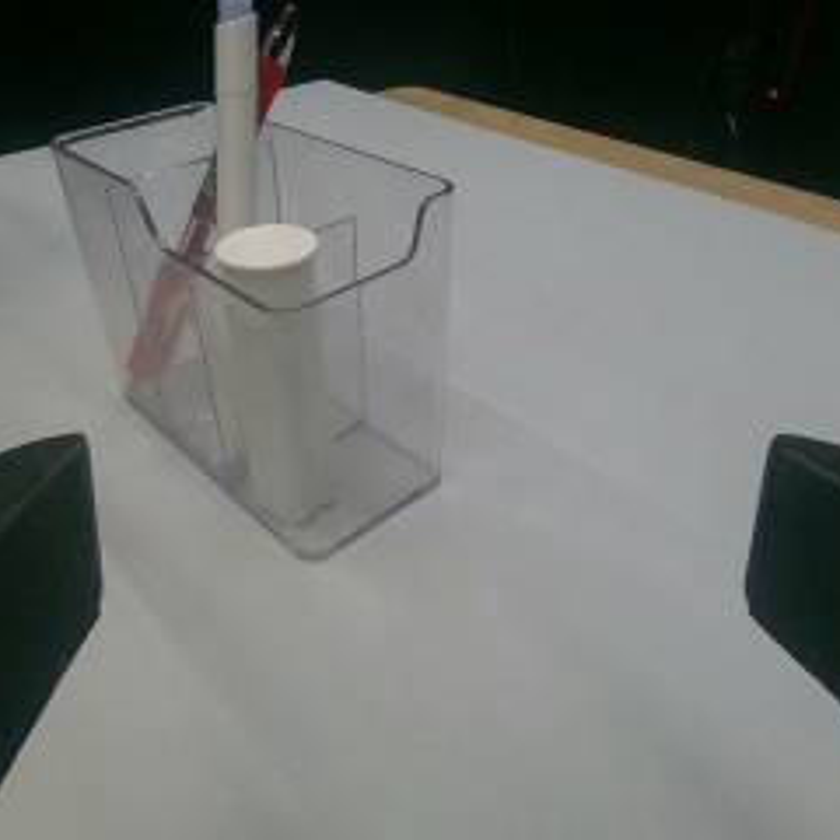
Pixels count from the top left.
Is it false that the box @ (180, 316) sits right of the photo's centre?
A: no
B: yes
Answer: B
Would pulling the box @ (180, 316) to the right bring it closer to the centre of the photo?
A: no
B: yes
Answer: B
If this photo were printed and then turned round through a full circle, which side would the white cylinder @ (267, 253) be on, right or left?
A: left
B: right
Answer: A
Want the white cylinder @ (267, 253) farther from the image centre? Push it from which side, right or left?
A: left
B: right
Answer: B
